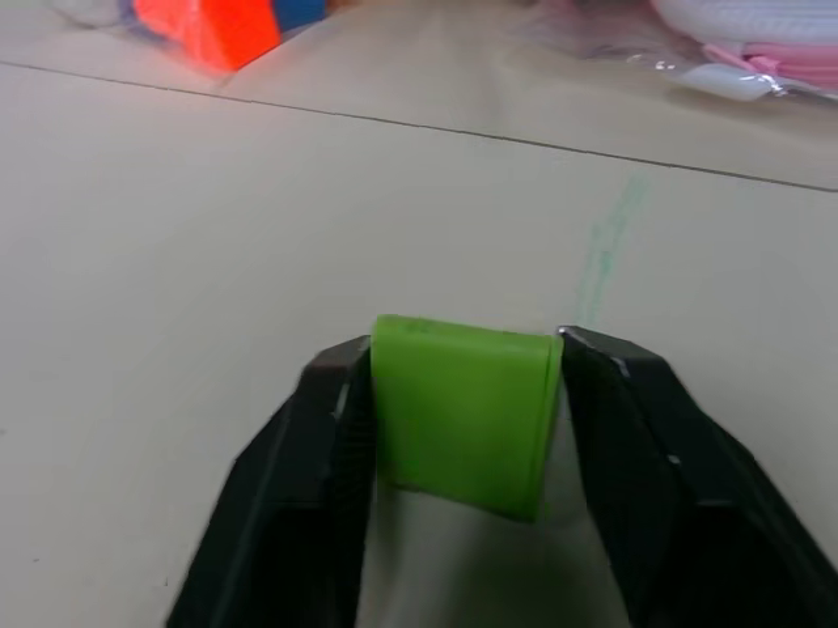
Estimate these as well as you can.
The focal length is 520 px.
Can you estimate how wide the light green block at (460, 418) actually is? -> 2.9 centimetres.
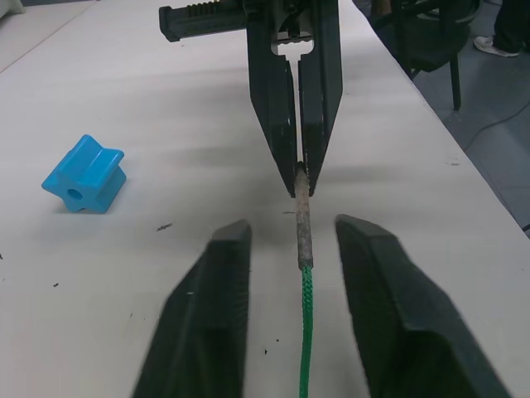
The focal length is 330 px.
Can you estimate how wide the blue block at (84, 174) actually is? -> 3.9 centimetres.
